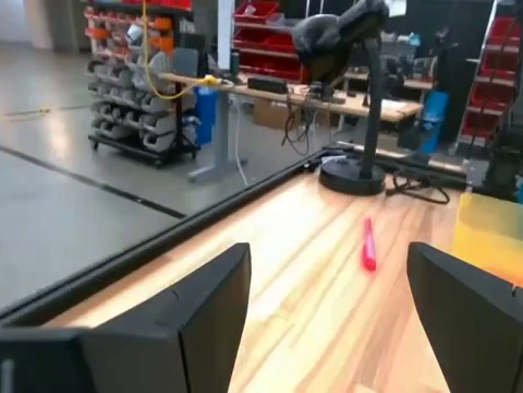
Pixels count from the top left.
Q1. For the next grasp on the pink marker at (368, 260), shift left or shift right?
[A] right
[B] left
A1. [A]

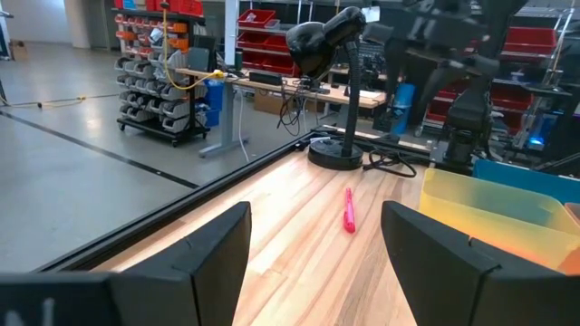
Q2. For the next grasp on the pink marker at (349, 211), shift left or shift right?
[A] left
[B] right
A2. [B]

